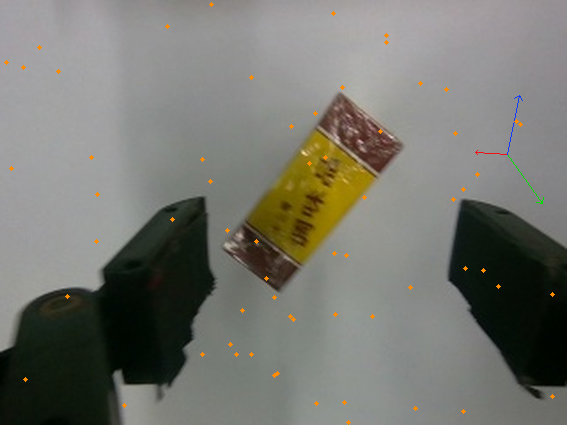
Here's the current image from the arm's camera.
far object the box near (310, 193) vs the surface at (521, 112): the surface at (521, 112)
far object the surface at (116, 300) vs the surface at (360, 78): the surface at (360, 78)
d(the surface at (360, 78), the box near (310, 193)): 13.1 cm
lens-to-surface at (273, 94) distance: 22.9 cm
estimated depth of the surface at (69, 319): 6.5 cm
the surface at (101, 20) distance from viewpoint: 23.8 cm
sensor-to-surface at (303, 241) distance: 11.7 cm
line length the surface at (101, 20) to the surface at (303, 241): 21.0 cm
